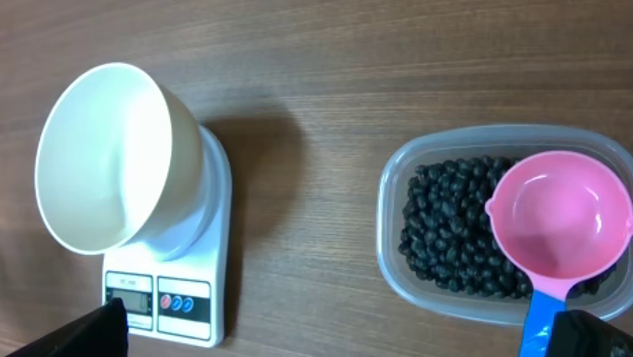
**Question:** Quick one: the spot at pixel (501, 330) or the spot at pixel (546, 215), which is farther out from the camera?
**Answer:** spot at pixel (501, 330)

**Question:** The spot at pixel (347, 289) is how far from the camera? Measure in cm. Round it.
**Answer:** 39

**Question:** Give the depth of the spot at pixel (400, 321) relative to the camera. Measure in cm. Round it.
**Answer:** 36

